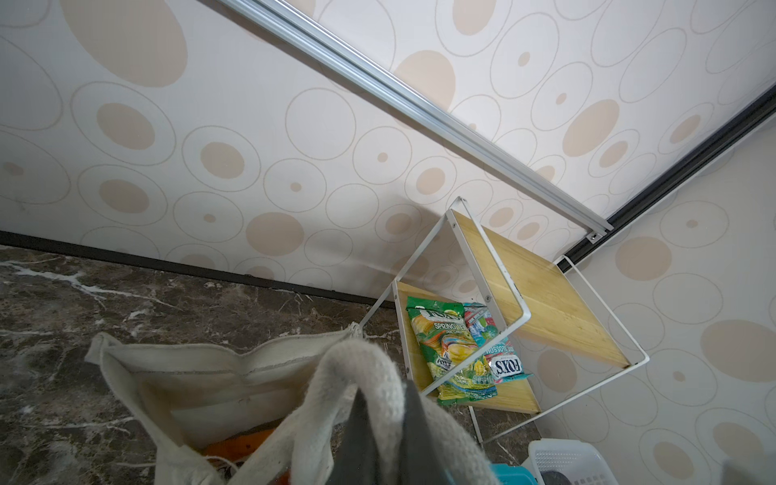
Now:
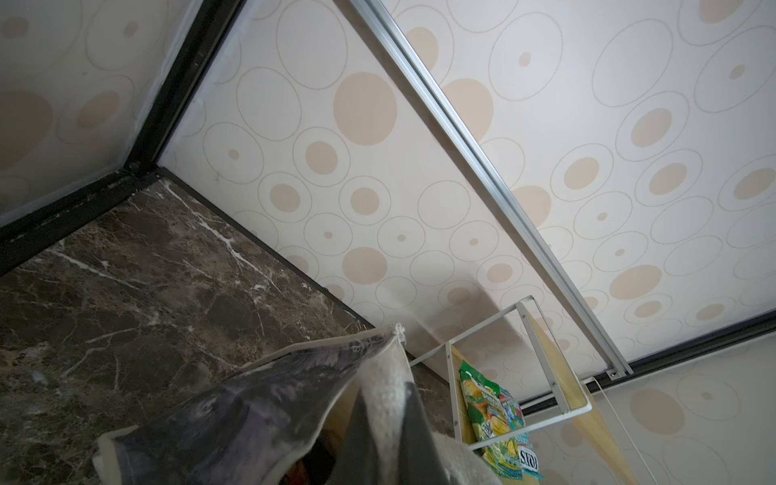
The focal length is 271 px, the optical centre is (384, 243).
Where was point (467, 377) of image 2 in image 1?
[416, 313]
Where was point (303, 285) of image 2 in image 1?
[208, 285]
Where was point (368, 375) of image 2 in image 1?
moved
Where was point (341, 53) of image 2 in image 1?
out of view
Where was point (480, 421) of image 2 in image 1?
[434, 358]
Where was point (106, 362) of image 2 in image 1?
out of view
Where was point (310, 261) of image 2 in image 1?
[210, 254]
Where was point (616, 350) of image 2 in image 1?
[588, 213]
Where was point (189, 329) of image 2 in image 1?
[26, 410]
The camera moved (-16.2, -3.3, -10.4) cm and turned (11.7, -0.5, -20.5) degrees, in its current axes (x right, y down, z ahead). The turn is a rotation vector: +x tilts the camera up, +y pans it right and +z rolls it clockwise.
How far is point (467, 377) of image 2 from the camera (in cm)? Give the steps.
Match in image 1: (416, 313)
Lens distortion: small, but non-square pixels can throw off triangulation
Depth ≈ 52.6 cm
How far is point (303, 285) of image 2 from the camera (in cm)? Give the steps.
Match in image 1: (208, 285)
Lens distortion: small
Without the rotation = (208, 285) rotated by (-11.7, 0.5, 20.5) degrees = (193, 275)
Disparity in x = 193 - 303 = -110 px
Pixels from centre = 193 - 384 = -191 px
Depth = (focal length · move right - pixels from centre · move ahead) / disparity = (271 · (-16.2) - (-191) · (-10.4)) / (-110) = (-4390.2 - 1986.4) / (-110) = -6376.6 / (-110) = 58.0 cm
